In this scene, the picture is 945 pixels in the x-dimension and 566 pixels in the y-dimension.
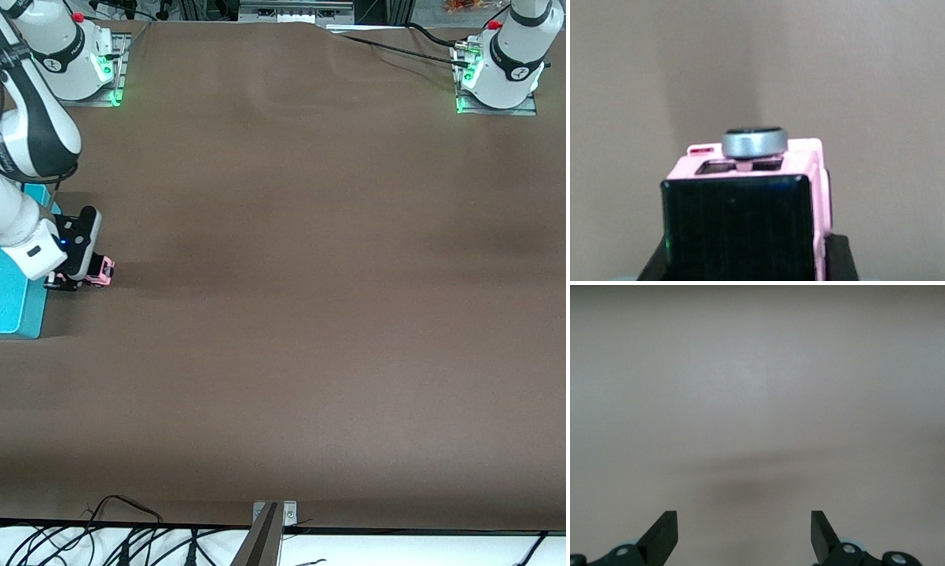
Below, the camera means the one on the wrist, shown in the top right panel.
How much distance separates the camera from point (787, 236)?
4.80 inches

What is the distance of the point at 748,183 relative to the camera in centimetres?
12.2

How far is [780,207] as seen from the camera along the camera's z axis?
0.400 ft

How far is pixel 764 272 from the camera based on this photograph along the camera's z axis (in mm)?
123

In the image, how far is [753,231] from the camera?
12.3 cm

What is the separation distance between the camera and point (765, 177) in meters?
0.123

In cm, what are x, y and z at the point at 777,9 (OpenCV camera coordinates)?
(1.1, -7.4, 24.1)

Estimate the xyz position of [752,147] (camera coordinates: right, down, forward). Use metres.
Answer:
(-0.001, 0.002, 0.134)

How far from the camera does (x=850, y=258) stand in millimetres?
141

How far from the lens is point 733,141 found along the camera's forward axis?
0.135 m

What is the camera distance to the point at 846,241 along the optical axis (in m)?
0.151
